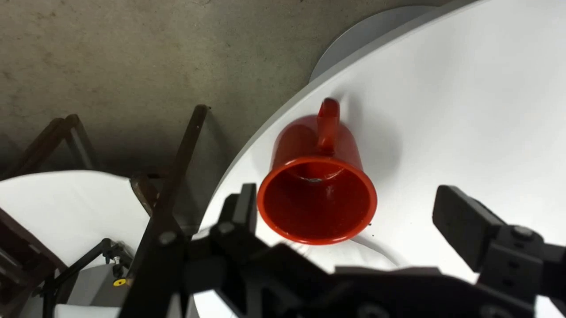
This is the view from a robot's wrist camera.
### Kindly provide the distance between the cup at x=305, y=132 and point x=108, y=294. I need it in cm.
111.2 centimeters

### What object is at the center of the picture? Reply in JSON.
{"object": "red mug"}

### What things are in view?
A red mug, a white round-edged table, black gripper parts, dark chair-like frames and a grey-brown floor are in view.

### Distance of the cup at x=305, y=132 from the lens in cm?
27.9 centimeters

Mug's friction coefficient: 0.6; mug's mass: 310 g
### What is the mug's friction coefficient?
The mug's friction coefficient is 0.6.

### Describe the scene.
A glossy red mug lies on its side on a white table, with its open end facing the camera. Black gripper parts reach in from the bottom and right edges. Beyond the table's curved edge are a bare floor and some dark frames with a white surface.

